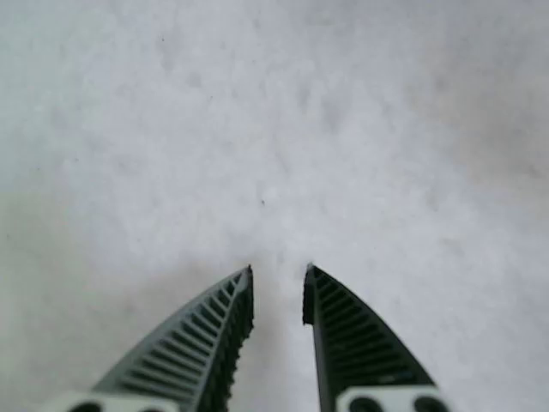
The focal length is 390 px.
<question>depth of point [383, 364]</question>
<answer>Somewhere near 8.5 centimetres.</answer>
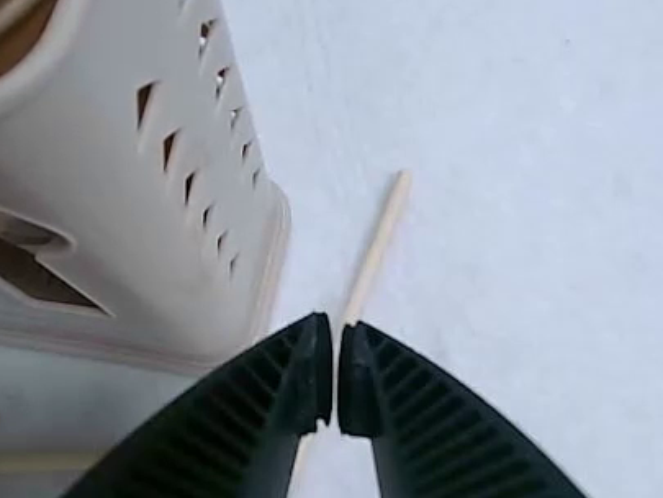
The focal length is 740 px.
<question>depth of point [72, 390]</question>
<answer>Somewhere near 24.5 centimetres.</answer>
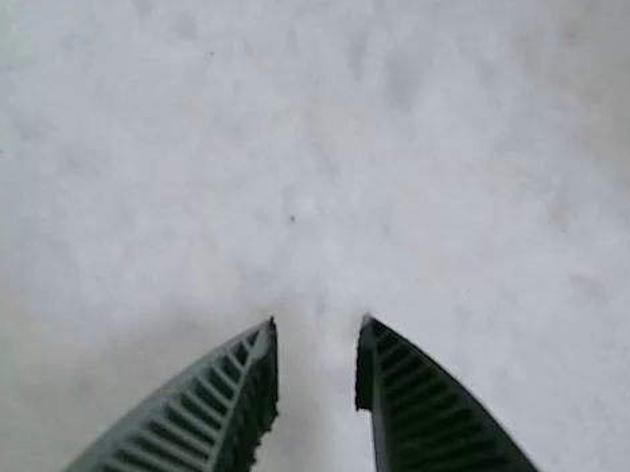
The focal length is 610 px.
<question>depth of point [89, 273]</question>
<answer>Somewhere near 15.9 centimetres.</answer>
